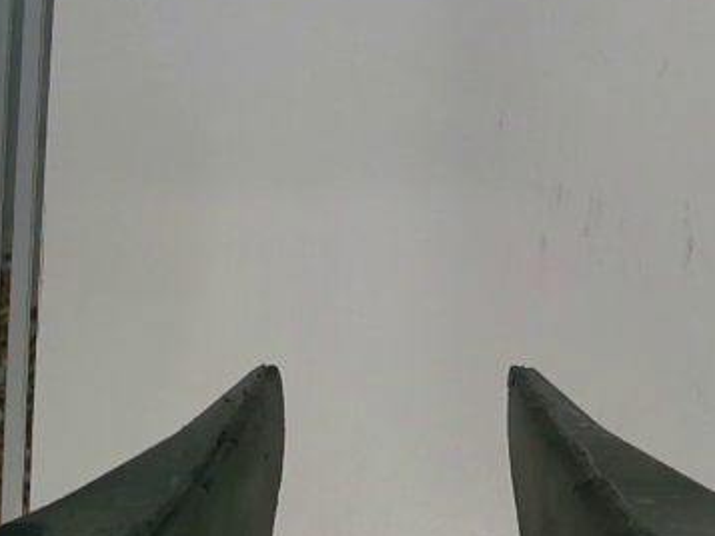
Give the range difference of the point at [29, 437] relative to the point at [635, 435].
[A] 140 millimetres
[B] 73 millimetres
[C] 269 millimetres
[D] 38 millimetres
[B]
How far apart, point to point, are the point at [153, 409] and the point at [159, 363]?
18 millimetres.
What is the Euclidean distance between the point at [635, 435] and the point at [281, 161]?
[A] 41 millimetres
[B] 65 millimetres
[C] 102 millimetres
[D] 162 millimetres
[D]
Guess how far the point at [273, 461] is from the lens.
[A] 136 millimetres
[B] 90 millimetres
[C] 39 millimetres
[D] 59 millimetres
[A]
